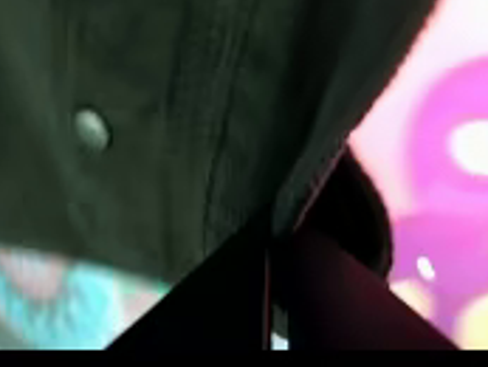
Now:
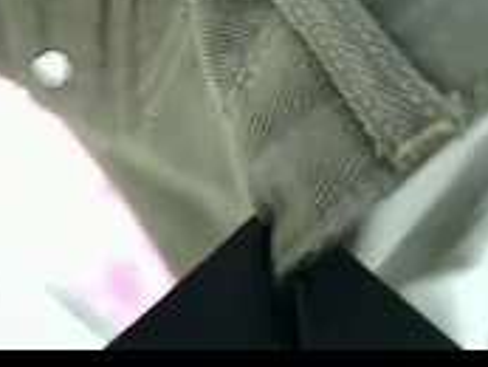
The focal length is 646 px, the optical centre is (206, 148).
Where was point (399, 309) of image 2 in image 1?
on the gripper
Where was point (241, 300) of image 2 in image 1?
on the gripper
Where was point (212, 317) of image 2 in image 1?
on the gripper
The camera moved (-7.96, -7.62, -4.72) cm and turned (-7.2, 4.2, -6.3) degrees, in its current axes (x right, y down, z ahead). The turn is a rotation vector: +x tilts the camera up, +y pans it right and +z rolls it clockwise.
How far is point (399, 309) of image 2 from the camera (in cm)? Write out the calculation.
Match in image 1: it moves with the camera, so can't triangulate
Depth by eye ≈ 11.0 cm
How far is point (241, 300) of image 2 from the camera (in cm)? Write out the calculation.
Match in image 1: it moves with the camera, so can't triangulate
Depth by eye ≈ 11.5 cm
